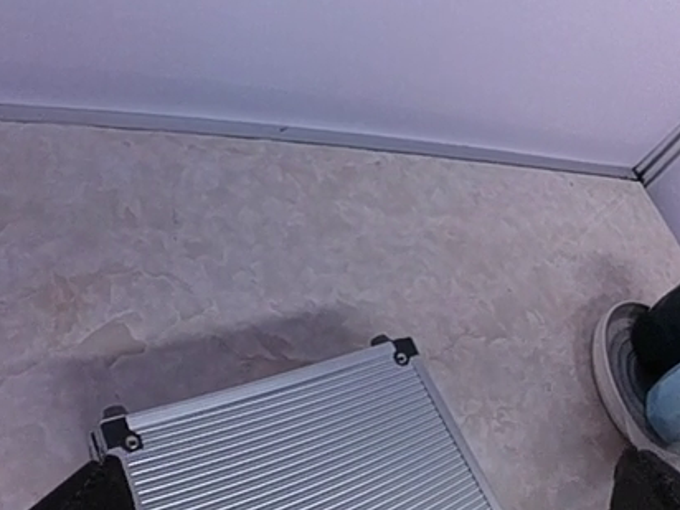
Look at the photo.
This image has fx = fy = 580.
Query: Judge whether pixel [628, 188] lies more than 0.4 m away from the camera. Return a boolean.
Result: true
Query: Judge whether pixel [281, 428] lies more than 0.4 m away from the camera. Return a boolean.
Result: false
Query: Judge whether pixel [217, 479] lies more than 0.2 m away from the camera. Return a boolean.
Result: true
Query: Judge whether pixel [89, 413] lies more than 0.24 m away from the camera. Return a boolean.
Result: true
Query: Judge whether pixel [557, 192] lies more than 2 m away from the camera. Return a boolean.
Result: false
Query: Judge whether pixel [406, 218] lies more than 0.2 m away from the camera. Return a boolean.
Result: true
